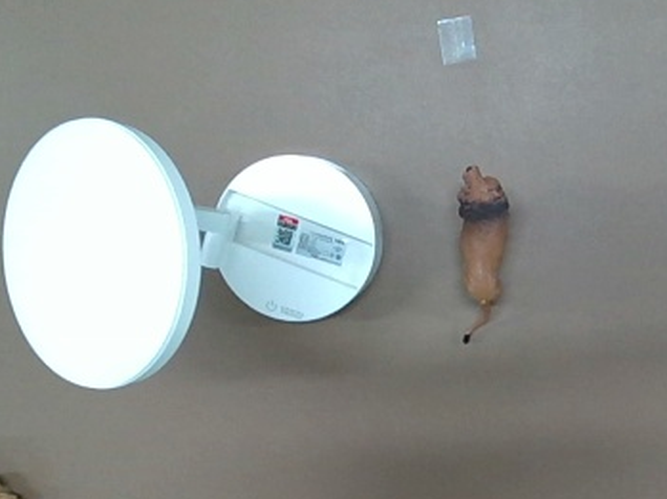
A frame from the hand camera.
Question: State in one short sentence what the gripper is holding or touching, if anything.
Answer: No gripper is visible in the photo, and nothing is seen being held.

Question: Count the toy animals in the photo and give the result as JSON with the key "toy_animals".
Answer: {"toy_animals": 1}

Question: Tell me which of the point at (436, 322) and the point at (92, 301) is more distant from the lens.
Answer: The point at (436, 322)

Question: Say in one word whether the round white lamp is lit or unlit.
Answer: Lit

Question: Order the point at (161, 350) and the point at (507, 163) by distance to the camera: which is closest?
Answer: The point at (161, 350)

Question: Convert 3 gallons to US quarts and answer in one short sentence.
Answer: Three US gallons equal 12 US quarts.

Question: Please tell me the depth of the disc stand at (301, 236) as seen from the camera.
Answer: 53.9 cm

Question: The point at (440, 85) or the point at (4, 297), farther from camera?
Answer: The point at (4, 297)

